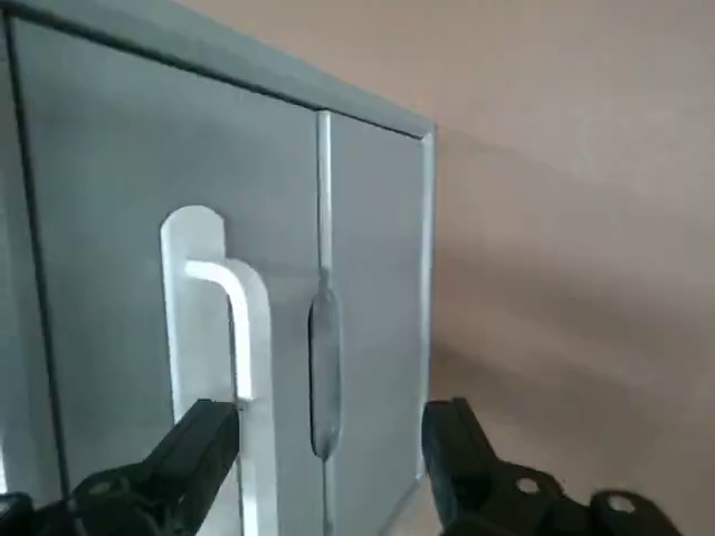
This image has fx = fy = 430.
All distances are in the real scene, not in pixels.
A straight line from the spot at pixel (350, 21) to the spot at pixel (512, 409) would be 380 mm long.
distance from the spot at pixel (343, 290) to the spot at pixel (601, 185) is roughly 209 mm
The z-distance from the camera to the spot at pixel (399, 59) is 381 mm.
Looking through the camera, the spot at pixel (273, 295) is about 217 mm away.
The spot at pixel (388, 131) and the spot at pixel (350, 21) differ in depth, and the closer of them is the spot at pixel (388, 131).
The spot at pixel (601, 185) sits 319 mm from the camera.
